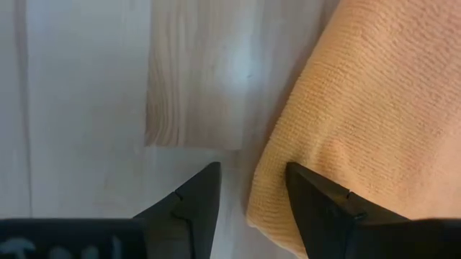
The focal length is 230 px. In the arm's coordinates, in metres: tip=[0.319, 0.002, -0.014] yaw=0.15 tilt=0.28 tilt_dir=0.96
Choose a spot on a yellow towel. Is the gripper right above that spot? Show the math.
Yellow towel: at (369, 126)
Spot straight below the gripper: (253, 170)
Error right in the image ~ 0.051 m
Error up in the image ~ 0.021 m
Image right, in the arm's axes = (cos(yaw), sin(yaw)) = (cos(0.15), sin(0.15)) = (0.989, 0.149)
Image up, in the arm's axes = (-sin(yaw), cos(yaw)) = (-0.149, 0.989)
Move = error right * image right + error up * image up = 0.051 * (0.989, 0.149) + 0.021 * (-0.149, 0.989) = (0.047, 0.028) m
Goal = tip + move = (0.319, 0.002) + (0.047, 0.028) = (0.366, 0.030) m
Length of the move = sqrt(0.047**2 + 0.028**2) = 0.055 m
Lined up (within 0.02 m)? 0.055 >= 0.02, so no
